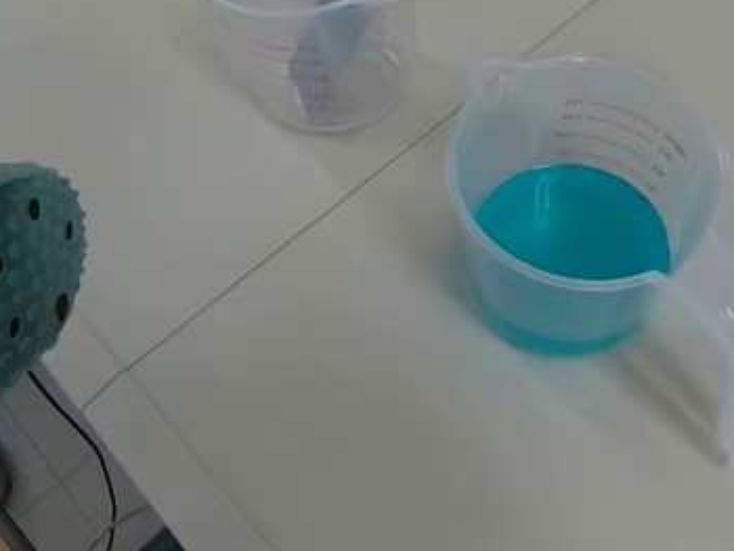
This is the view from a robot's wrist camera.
* **camera range to point (x=319, y=273):** 352 mm
* **farther target (point (x=246, y=26), point (x=158, y=145)):** point (x=158, y=145)
* **point-to-point distance point (x=200, y=275)–point (x=246, y=26):** 106 mm
* **point (x=391, y=516) camera depth:** 303 mm
* **true distance point (x=158, y=145) to point (x=319, y=415):** 156 mm
